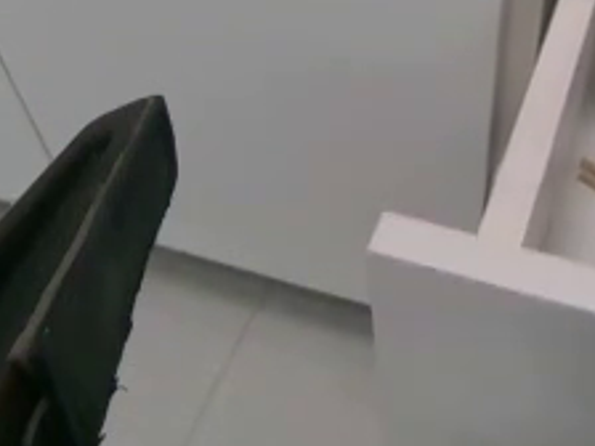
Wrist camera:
From where the picture was taken, the spot at pixel (x=173, y=434) is about 92.0 cm away.
The actual distance between the spot at pixel (x=492, y=9) and the spot at pixel (x=274, y=237) is close to 32.9 cm.
Straight-line distance, the spot at pixel (x=298, y=234) to the spot at pixel (x=173, y=434): 31.0 cm.
